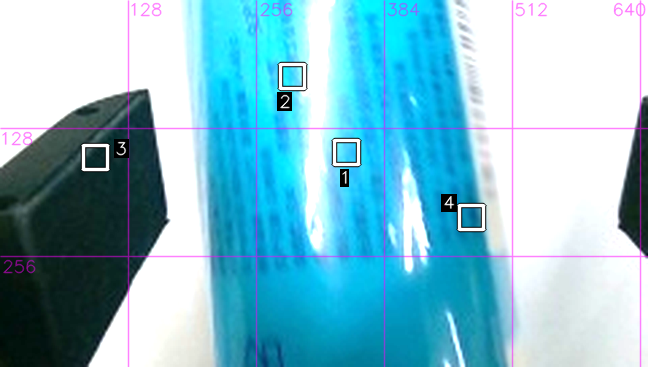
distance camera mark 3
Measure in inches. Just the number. 3.2
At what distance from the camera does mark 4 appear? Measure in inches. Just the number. 3.9
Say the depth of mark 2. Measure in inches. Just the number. 3.9
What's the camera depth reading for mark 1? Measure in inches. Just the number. 3.8
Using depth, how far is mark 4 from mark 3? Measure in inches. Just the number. 2.4
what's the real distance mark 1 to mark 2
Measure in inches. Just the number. 0.6
